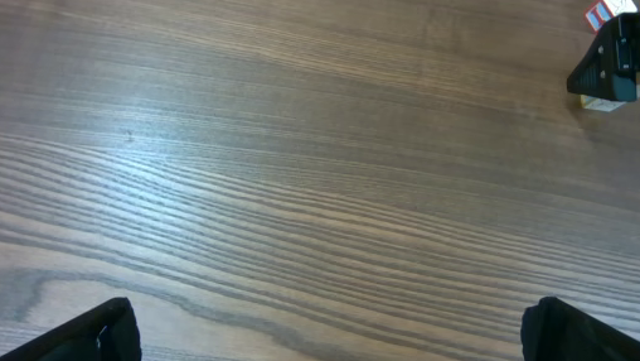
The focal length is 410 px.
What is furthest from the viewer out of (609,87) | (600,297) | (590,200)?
(590,200)

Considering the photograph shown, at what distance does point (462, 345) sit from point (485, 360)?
2.3 cm

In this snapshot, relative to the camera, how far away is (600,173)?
39.3 cm

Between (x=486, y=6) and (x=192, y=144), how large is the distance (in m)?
0.34

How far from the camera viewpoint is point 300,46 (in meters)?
0.41

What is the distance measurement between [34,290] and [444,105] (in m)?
0.40

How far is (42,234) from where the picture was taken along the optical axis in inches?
14.01

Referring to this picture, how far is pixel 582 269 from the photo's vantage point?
36.8 centimetres

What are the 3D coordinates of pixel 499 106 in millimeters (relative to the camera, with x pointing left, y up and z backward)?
(-182, 75, -405)

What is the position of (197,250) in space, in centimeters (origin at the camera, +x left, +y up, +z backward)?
(10.5, -6.0, -35.8)

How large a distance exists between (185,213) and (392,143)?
0.20m

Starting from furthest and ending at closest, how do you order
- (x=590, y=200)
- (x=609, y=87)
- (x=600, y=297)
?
1. (x=590, y=200)
2. (x=600, y=297)
3. (x=609, y=87)

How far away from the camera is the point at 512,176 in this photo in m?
0.39

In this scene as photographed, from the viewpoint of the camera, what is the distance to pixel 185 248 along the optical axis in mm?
358

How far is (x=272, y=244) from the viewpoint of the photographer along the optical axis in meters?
0.36

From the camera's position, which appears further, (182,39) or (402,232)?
(182,39)

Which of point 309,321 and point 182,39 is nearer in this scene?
point 309,321

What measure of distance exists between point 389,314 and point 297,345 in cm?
8.2

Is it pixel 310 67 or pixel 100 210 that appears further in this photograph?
pixel 310 67

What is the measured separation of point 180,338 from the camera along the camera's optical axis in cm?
34.0

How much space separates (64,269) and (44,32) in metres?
0.23

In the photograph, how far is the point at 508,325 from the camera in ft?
1.16

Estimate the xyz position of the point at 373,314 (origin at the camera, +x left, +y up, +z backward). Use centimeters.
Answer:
(-4.6, -11.5, -35.1)
